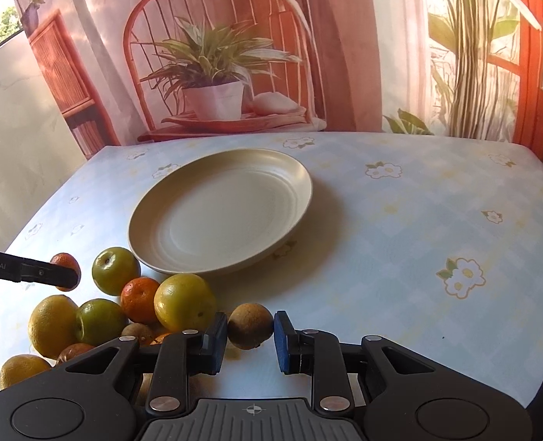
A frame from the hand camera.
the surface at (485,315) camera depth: 17 cm.
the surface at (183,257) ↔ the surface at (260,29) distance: 41 cm.
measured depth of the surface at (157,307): 19 cm.
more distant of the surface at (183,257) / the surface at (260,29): The surface at (260,29).
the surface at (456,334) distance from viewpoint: 17 cm.
